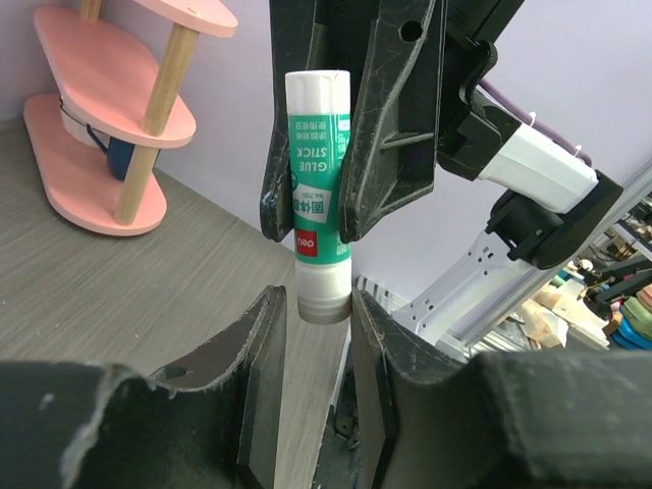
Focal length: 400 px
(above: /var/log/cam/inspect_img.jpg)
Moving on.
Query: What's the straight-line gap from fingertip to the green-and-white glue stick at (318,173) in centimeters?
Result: 5
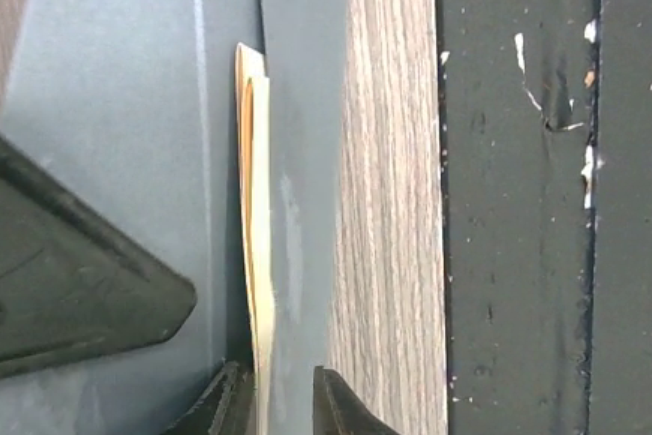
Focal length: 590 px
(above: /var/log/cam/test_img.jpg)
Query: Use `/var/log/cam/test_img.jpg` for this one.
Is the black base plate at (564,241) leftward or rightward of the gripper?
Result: right
